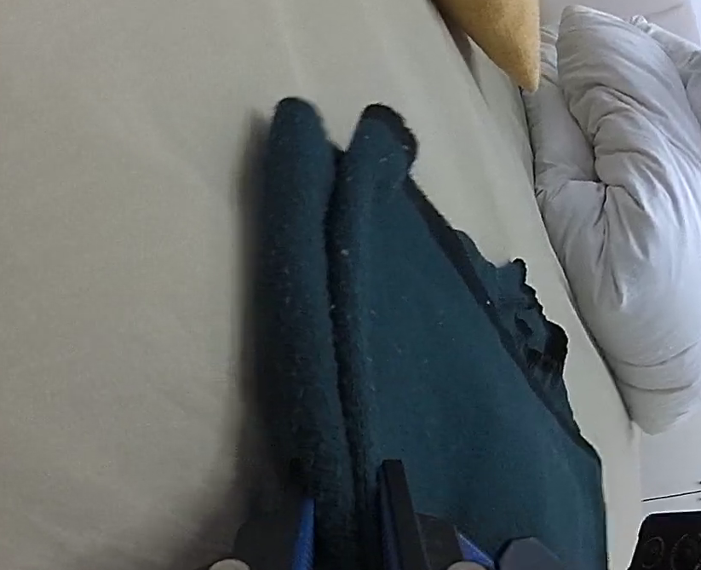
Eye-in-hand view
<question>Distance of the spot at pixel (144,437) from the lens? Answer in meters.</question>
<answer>0.096</answer>
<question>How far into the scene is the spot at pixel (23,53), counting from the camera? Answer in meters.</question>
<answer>0.090</answer>
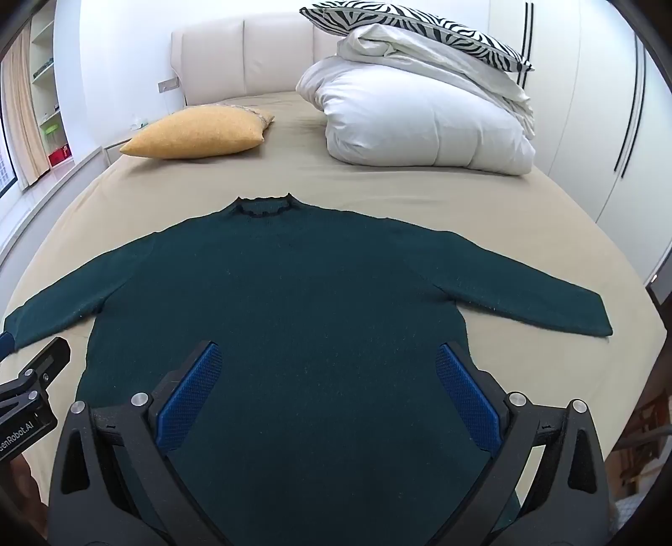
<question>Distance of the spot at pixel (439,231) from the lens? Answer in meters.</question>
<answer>0.446</answer>
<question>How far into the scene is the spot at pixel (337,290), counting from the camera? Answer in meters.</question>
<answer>0.341</answer>
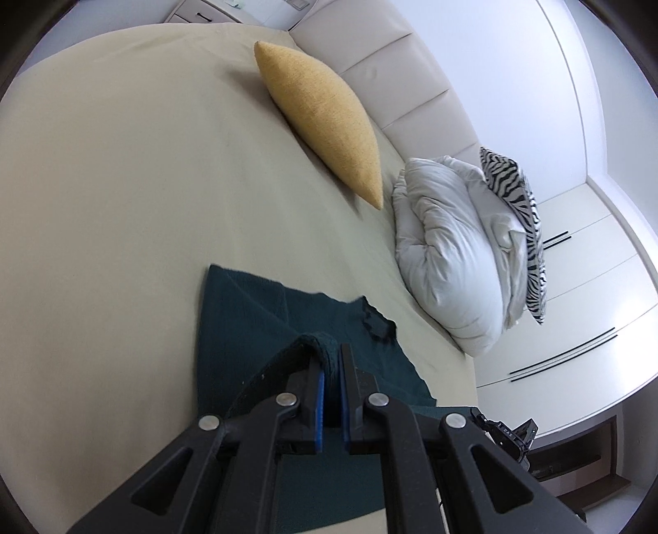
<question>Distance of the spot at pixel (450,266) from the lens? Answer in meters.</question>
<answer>0.509</answer>
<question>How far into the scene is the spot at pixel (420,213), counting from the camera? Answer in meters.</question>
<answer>0.656</answer>
